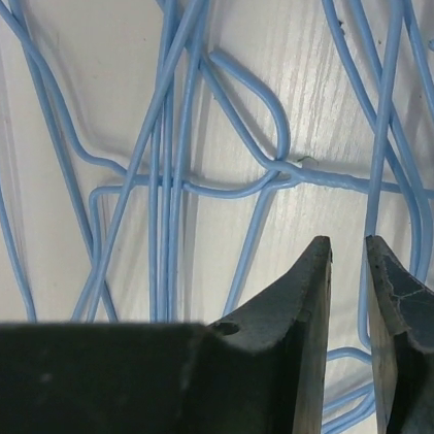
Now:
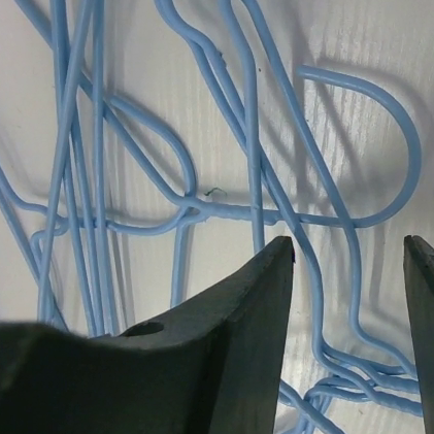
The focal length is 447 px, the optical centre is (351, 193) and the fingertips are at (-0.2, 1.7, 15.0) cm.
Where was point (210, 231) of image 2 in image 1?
[298, 196]
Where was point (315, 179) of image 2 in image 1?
[425, 151]
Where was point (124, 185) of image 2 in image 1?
[203, 145]
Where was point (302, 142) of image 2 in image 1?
[426, 115]
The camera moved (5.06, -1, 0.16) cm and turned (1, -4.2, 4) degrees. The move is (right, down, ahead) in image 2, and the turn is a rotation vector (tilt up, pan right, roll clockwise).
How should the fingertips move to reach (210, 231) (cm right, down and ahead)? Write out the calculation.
Match in image 1: (298, 196)
Lens distortion: small
Without the rotation = (298, 196) rotated by (-1, 4.2, -4) degrees = (332, 206)
Parallax in x = 332 - 210 = 122 px
Pixels from centre = 332 - 351 = -19 px
Depth = (focal length * move right - pixels from centre * move ahead) / parallax = (447 * 5.06 - (-19) * 0.16) / 122 = (2261.82 - (-3.04)) / 122 = 2264.86 / 122 = 18.6 cm
Right of the camera = (x - centre x) * depth / focal length = (210 - 351) * 18.6 / 447 = -5.9 cm
Down from the camera = (y - centre y) * depth / focal length = (231 - 193) * 18.6 / 447 = 1.6 cm
From the fingertips = (right, down, depth) - fingertips = (-5.9, 1.6, 18.6) - (-0.2, 1.7, 15.0) = (-5.7, -0.1, 3.6) cm
Between the fingers? no
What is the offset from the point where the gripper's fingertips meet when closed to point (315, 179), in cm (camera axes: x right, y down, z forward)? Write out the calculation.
Match in image 1: (425, 151)
Lens distortion: small
Without the rotation = (425, 151) rotated by (-1, 4.2, -4) degrees = (456, 152)
Parallax in x = 456 - 315 = 141 px
Pixels from centre = 456 - 351 = 105 px
Depth = (focal length * move right - pixels from centre * move ahead) / parallax = (447 * 5.06 - 105 * 0.16) / 141 = (2261.82 - 16.8) / 141 = 2245.02 / 141 = 15.9 cm
Right of the camera = (x - centre x) * depth / focal length = (315 - 351) * 15.9 / 447 = -1.3 cm
Down from the camera = (y - centre y) * depth / focal length = (179 - 193) * 15.9 / 447 = -0.5 cm
From the fingertips = (right, down, depth) - fingertips = (-1.3, -0.5, 15.9) - (-0.2, 1.7, 15.0) = (-1.1, -2.2, 0.9) cm
Between the fingers? no
